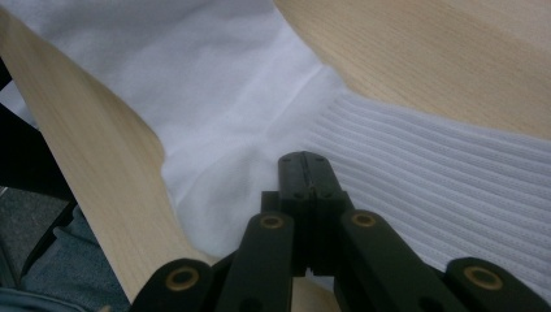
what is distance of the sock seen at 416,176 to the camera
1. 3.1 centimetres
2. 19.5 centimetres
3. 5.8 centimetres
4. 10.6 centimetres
4.
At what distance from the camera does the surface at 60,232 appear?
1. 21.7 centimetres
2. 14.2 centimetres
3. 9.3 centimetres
1.
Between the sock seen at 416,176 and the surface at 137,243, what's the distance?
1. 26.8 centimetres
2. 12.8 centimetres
2.
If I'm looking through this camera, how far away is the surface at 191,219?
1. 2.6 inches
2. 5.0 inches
2.
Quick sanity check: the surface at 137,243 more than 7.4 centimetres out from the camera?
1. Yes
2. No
1.
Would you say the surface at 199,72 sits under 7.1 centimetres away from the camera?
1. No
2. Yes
1.
